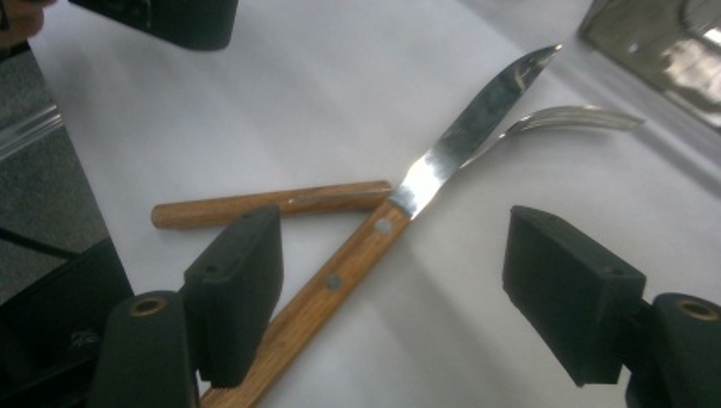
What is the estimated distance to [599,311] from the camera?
0.217 ft

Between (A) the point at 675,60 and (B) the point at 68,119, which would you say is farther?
(B) the point at 68,119

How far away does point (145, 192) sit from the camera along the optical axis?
17.1 centimetres

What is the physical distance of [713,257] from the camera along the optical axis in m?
0.140

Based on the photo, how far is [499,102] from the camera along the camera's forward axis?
0.513 ft

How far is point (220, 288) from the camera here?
65 mm

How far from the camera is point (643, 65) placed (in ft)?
0.543

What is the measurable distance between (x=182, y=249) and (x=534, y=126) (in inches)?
6.43

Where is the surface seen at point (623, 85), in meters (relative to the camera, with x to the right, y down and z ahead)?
(0.124, -0.056, 0.173)

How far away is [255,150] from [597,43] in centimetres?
17.2

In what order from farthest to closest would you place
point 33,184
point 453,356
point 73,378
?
1. point 33,184
2. point 73,378
3. point 453,356

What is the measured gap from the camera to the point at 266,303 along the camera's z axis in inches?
3.29

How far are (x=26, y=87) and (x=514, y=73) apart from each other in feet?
4.659

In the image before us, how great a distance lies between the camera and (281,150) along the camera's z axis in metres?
0.175

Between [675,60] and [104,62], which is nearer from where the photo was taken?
[675,60]

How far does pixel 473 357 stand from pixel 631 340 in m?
0.076

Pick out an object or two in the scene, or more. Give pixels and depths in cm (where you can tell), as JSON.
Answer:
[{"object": "fork", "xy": [281, 203]}, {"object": "knife", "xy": [374, 237], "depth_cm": 13.7}]

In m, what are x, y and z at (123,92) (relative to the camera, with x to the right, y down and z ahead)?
(-0.126, -0.060, 0.196)
